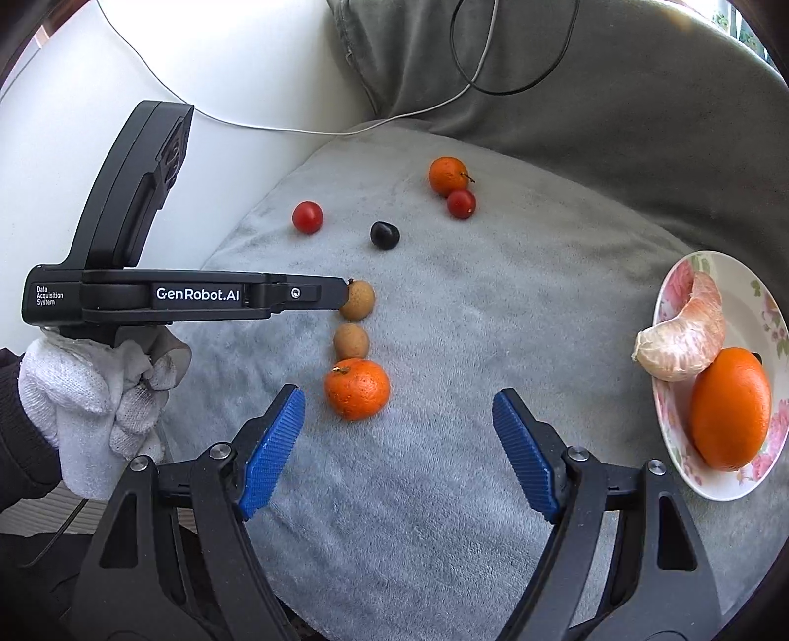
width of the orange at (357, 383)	0.039m
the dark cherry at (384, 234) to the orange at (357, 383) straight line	0.125m
